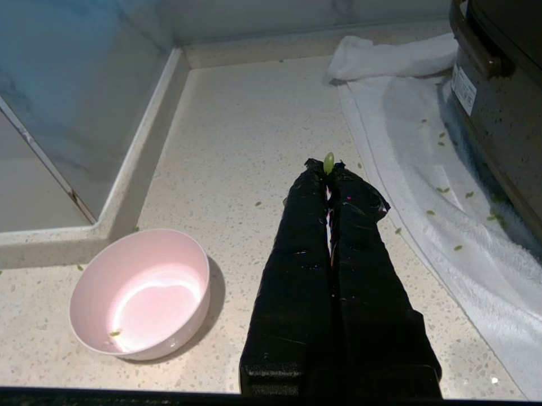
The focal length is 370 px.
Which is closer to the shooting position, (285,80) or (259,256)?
(259,256)

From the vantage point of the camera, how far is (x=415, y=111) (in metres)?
0.480

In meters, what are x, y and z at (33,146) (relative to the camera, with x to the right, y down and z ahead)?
(-0.193, -0.046, 0.305)

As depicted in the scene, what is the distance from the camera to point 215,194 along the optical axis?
1.417 ft

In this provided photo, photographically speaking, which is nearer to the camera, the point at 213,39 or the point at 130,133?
the point at 130,133

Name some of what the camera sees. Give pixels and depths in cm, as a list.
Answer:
- pink bowl [140, 292]: 35.6 cm

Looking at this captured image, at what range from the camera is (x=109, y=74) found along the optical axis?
413mm

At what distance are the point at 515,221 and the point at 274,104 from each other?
0.344 m

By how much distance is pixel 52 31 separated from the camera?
0.330 metres

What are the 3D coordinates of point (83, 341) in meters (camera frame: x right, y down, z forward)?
(-0.144, 0.108, 0.284)

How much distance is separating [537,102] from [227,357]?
0.316 metres

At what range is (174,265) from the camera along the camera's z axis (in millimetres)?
364

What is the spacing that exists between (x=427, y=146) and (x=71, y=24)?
0.402m

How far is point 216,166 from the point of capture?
464 millimetres

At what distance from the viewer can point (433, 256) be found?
33.8 centimetres

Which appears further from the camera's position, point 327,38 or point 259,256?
point 327,38

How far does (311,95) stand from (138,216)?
0.297 meters

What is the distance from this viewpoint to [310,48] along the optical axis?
0.609 metres
